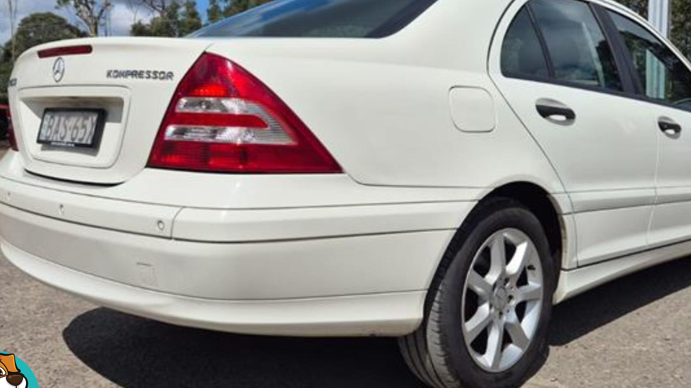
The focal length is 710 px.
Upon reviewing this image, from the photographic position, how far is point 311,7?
2.87m

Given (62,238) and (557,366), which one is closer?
(62,238)

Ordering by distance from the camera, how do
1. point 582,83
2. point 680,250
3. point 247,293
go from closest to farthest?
point 247,293
point 582,83
point 680,250

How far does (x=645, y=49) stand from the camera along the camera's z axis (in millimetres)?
3491

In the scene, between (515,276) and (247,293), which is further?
(515,276)

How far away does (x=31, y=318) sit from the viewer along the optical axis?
3516mm

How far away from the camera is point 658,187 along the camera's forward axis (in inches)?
127

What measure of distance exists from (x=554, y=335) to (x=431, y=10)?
1.60 meters

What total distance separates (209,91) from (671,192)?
2.36m

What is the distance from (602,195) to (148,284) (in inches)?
70.9

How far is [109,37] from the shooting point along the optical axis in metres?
2.31

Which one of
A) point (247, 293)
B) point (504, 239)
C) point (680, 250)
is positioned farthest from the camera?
point (680, 250)

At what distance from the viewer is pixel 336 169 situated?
2027 millimetres

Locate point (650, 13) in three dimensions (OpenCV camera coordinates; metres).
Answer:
(4.85, -2.88, 10.97)

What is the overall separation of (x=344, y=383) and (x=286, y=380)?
0.72ft

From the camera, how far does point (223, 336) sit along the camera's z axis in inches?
127

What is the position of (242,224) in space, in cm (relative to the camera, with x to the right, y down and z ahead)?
(-27, 8, 190)

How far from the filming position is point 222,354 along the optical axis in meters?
2.99

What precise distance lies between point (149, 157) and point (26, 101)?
926 millimetres

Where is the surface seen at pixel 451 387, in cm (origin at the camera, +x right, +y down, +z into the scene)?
(35, 63, 235)

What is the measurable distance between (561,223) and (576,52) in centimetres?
80

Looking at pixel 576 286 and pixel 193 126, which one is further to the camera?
pixel 576 286

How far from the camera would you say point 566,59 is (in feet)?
9.47
